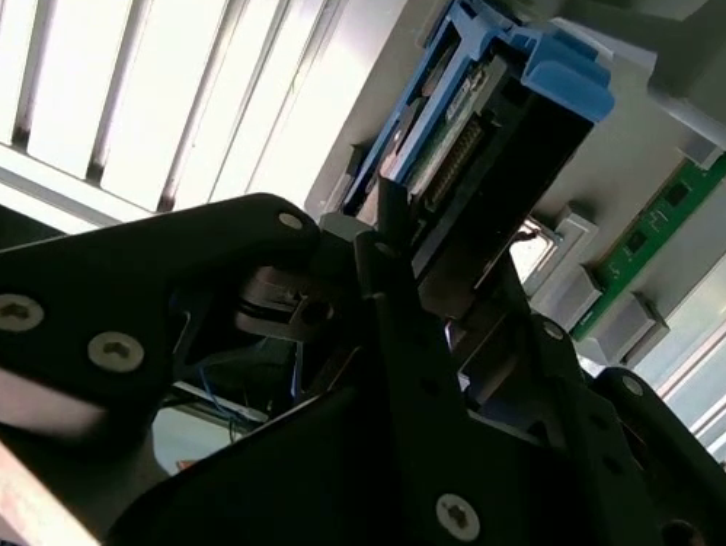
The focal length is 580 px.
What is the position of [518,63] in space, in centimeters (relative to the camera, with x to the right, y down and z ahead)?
(3.6, -4.8, 13.1)

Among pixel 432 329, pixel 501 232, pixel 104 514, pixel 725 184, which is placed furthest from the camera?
pixel 725 184

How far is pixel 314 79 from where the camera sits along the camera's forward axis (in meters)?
0.278

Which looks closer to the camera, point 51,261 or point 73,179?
point 51,261

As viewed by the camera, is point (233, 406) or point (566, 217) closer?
point (566, 217)

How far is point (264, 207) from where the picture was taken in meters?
0.112

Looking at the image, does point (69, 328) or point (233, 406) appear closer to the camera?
point (69, 328)

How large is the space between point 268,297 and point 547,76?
69 millimetres

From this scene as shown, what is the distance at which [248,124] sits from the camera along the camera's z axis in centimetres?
29.2

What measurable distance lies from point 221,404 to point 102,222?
959 millimetres

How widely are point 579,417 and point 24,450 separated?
78mm

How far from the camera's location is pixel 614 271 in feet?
0.950

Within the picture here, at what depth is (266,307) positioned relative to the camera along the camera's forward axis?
0.356ft

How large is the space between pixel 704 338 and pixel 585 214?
0.118 m

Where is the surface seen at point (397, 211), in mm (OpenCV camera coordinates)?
(8, -15, 137)

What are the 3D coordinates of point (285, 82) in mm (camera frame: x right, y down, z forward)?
(-37, -92, 280)

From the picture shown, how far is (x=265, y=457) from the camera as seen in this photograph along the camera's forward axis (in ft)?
0.230

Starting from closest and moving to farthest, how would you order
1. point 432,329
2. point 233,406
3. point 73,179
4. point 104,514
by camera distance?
1. point 104,514
2. point 432,329
3. point 73,179
4. point 233,406

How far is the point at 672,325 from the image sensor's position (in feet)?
1.070

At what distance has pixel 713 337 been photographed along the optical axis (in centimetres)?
32.8

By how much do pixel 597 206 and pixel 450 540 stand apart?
10.24 inches

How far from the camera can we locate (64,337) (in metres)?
0.070

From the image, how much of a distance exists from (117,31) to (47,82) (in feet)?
0.155
